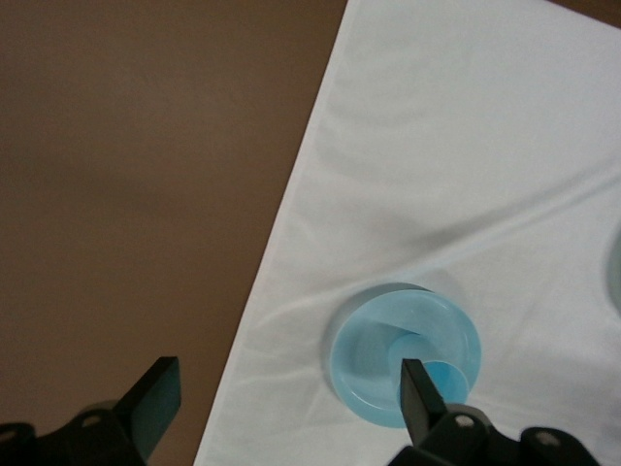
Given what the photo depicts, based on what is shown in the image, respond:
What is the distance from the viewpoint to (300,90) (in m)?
0.406

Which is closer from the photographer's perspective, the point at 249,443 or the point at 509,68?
the point at 509,68

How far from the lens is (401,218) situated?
43.6cm

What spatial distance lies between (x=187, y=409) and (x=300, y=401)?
0.474ft

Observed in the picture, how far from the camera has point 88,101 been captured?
402 millimetres

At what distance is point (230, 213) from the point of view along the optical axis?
1.412 feet

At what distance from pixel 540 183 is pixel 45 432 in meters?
0.686

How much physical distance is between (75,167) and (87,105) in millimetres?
69

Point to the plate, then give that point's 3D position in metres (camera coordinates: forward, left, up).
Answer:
(369, 354), at (0.465, -0.069, -0.146)

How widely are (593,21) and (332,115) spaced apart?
294mm

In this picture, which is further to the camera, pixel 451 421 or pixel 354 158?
pixel 354 158

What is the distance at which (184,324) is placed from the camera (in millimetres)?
456

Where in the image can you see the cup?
[439,374]

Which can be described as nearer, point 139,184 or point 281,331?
point 139,184

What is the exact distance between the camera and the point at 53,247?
1.418 ft

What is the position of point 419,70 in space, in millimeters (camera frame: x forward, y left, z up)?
(405, -115, 181)

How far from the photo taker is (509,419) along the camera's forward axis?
495 mm

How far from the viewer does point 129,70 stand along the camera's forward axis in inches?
15.64

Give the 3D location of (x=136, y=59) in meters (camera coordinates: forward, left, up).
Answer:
(0.395, 0.188, 0.188)
